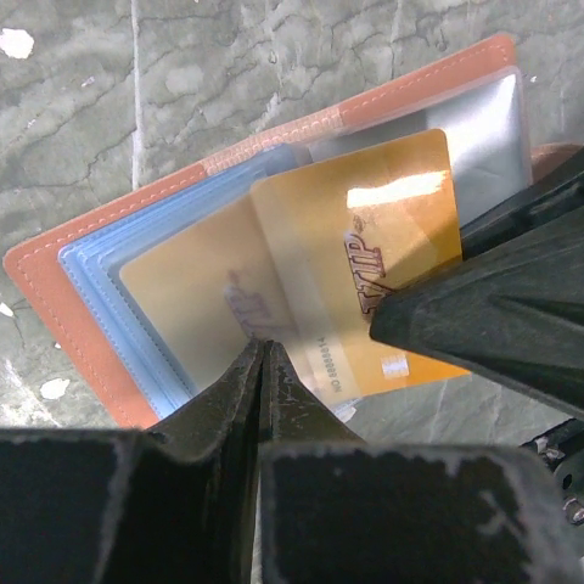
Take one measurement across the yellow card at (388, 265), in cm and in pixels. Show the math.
Actual size: about 5.2 cm
Edge pixels: (284, 291), (460, 248)
Apparent size = sqrt((460 - 284)^2 + (291 - 248)^2) = 181 px
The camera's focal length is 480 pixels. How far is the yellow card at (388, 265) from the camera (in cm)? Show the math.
Depth = focal length * actual size / apparent size = 480 * 5.2 / 181 = 13.8 cm
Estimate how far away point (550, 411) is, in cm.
24.0
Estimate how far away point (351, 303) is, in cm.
14.8
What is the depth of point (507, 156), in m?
0.155
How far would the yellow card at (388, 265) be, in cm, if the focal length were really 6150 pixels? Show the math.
Depth = focal length * actual size / apparent size = 6150 * 5.2 / 181 = 176.7 cm
